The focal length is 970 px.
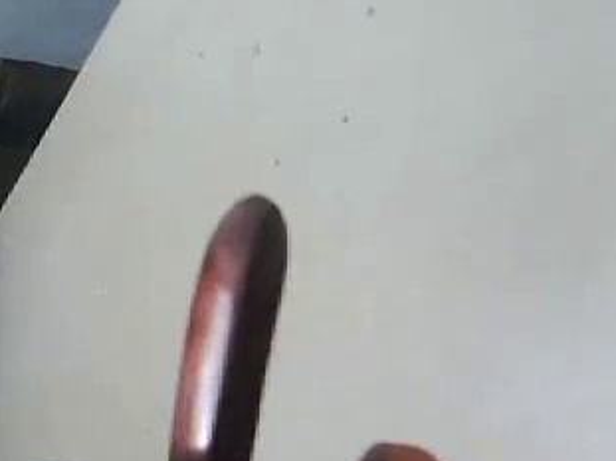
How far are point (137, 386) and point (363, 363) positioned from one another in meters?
0.180

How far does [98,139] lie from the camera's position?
0.455 metres

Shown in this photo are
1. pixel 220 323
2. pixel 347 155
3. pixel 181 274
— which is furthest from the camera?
pixel 181 274

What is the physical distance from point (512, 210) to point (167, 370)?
19.5 centimetres

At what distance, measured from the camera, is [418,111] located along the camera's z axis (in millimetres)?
194

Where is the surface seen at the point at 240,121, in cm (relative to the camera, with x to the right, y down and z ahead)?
(-2.0, -3.1, 28.3)

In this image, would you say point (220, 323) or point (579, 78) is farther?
point (579, 78)

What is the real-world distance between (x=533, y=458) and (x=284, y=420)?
97 millimetres

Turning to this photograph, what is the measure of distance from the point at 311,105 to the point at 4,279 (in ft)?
1.789

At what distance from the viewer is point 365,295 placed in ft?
0.686

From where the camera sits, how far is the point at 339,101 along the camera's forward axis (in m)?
0.225

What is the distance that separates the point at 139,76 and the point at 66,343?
17.5 centimetres

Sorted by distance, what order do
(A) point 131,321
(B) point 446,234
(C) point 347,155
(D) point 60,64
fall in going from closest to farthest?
(B) point 446,234
(C) point 347,155
(A) point 131,321
(D) point 60,64

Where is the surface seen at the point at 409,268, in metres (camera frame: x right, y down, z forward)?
(0.020, 0.007, 0.193)

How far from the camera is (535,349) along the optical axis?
158 mm

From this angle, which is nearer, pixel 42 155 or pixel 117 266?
pixel 117 266

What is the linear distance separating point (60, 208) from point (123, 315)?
0.164m

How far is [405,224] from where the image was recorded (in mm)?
196

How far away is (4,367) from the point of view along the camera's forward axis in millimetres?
711

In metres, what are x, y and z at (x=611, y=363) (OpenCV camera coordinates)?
(0.043, 0.019, 0.143)

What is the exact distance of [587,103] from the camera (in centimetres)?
15.1

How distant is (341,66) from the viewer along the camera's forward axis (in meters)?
0.225

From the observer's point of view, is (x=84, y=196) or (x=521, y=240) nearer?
(x=521, y=240)
